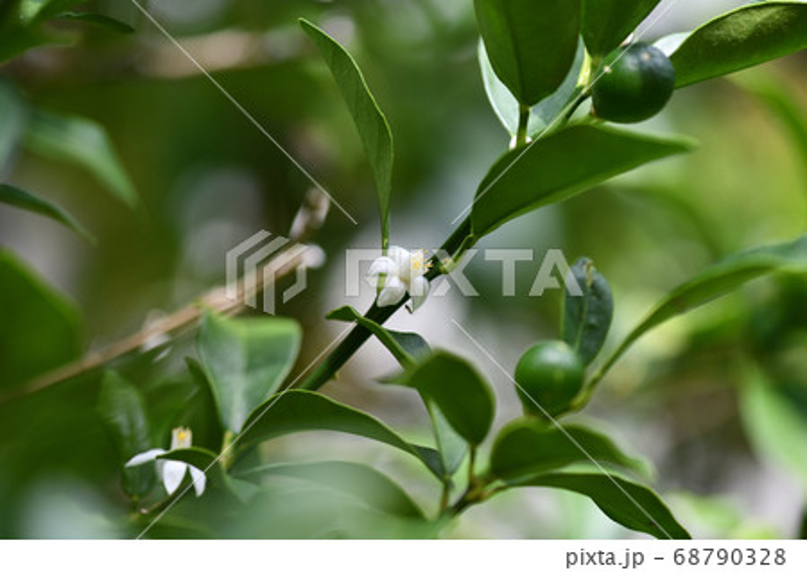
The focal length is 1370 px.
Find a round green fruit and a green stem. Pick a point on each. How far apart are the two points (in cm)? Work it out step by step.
Round green fruit: at (633, 85), depth ≈ 29.0 cm
Green stem: at (382, 314), depth ≈ 31.4 cm
Difference in the image plane ≈ 7.3 cm
Depth difference = 31.4 − 29.0 = 2.4 cm
Total distance = √(difference in the image plane² + depth difference²) = √(7.3² + 2.4²) = 7.7 cm
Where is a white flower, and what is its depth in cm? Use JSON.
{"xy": [173, 467], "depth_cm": 31.9}
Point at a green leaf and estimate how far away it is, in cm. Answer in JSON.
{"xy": [361, 117], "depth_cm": 30.8}
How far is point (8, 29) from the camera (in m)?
0.336
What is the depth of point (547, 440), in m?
0.293
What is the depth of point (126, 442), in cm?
33.7
